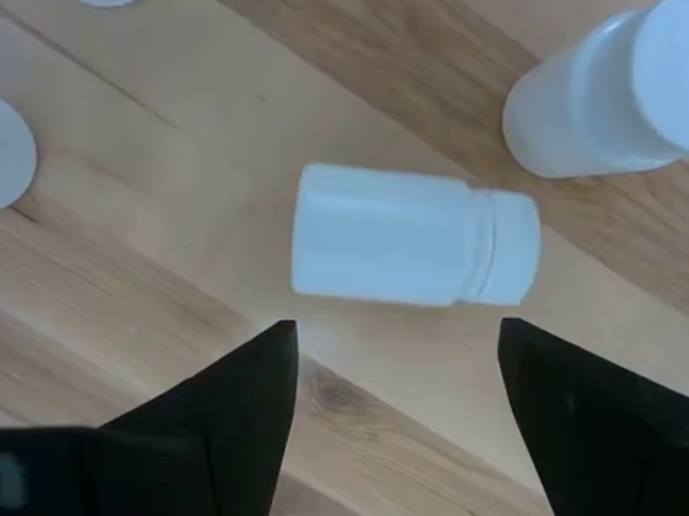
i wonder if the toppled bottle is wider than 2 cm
yes
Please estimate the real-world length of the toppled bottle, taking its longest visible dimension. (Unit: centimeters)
7.2 cm
